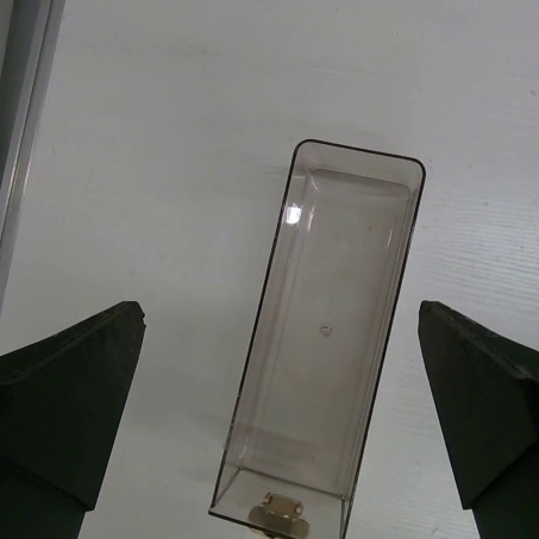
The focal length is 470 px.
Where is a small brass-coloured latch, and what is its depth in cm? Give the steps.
Position in the image: (280, 514)
Endpoints: (250, 512), (300, 517)
Size in pixels = sqrt((300 - 250)^2 + (517 - 512)^2) = 50 px
True size: about 3.1 cm
Depth = focal length * true size / size in pixels = 470 * 3.1 / 50 = 29.1 cm
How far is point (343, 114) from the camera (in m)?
0.334
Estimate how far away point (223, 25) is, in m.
0.351
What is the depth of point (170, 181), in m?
0.349
